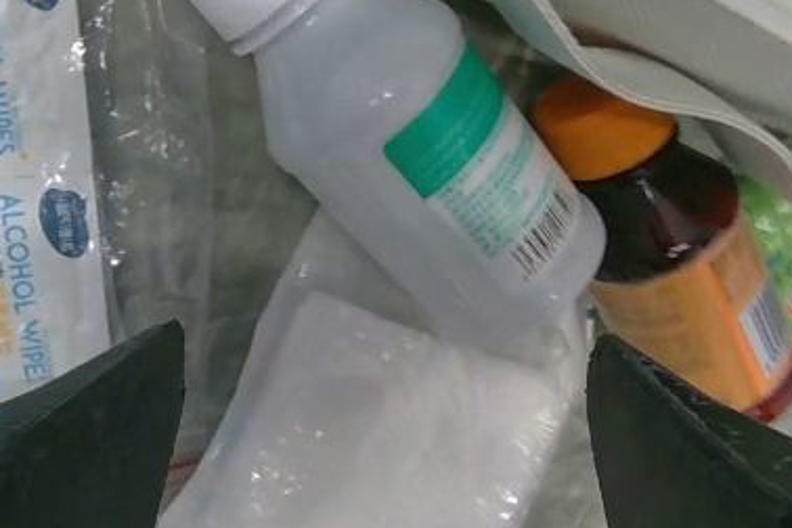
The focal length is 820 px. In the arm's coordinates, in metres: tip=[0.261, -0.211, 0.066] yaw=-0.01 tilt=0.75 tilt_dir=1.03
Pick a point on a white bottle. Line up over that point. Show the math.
White bottle: pixel (401, 143)
Where the gripper would land: (299, 273)
Gap right in the picture ≈ 0.007 m
Gap up in the picture ≈ 0.037 m
Picture right, in the arm's axes = (cos(yaw), sin(yaw)) = (cos(-0.01), sin(-0.01)) = (1.000, -0.010)
Picture up, in the arm's axes = (-sin(yaw), cos(yaw)) = (0.010, 1.000)
Move = gap right × picture right + gap up × picture up = 0.007 × (1.000, -0.010) + 0.037 × (0.010, 1.000) = (0.007, 0.037) m
New position = tip + move = (0.261, -0.211) + (0.007, 0.037) = (0.268, -0.174) m
Distance to move = √(0.007² + 0.037²) = 0.038 m
Lined up to begin with (within 0.02 m)? 0.038 ≥ 0.02, so no
